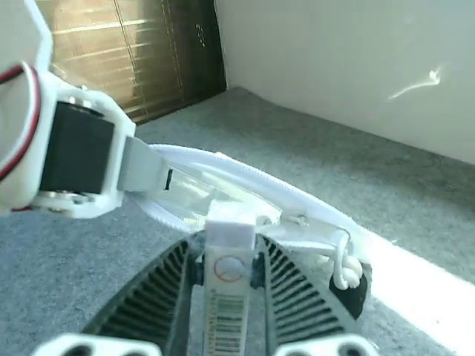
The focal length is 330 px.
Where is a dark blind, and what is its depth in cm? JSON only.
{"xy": [126, 52], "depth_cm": 63.4}
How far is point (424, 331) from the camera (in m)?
0.25
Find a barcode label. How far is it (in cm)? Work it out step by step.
Location: (228, 325)
Edge pixels: (209, 323), (244, 326)
Span in pixels = sqrt((244 - 209)^2 + (326 - 323)^2) = 35 px
Actual span: about 1.3 cm
Depth = focal length * actual span / span in pixels = 330 * 1.3 / 35 = 12.3 cm
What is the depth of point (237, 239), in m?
0.11
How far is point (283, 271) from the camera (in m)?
0.10
